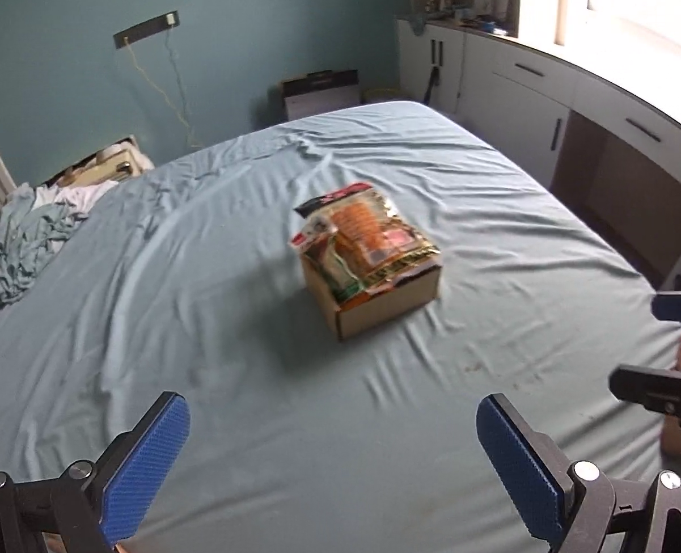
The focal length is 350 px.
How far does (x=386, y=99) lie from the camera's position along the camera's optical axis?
6.102 feet

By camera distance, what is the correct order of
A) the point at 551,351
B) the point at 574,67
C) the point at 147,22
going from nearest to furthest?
1. the point at 551,351
2. the point at 574,67
3. the point at 147,22

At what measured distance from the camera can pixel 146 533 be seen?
1.005 feet

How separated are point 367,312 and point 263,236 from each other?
30.1cm

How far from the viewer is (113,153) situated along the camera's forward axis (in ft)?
4.339

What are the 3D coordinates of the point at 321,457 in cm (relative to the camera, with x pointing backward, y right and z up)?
(-39.0, -2.2, -22.2)

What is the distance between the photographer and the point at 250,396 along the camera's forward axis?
1.477ft

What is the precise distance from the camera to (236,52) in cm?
146.2

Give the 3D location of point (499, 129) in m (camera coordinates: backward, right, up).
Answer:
(-1.351, 0.708, 0.664)

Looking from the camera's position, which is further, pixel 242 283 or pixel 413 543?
pixel 242 283

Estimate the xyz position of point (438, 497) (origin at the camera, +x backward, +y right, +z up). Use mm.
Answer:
(-343, 117, -259)

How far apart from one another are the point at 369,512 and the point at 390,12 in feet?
7.259

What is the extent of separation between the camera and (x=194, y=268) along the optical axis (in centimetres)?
62.7

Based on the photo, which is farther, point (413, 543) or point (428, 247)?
point (428, 247)

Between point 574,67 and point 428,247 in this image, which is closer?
point 428,247

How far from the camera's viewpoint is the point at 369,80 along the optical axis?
6.031ft

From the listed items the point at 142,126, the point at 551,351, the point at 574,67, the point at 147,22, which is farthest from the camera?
the point at 142,126

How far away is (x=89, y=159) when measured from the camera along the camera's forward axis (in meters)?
1.376

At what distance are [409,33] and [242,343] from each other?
6.234ft

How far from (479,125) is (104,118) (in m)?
1.850

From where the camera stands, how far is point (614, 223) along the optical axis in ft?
3.707

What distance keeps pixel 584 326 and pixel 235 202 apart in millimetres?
754

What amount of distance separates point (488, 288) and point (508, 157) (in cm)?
111.0
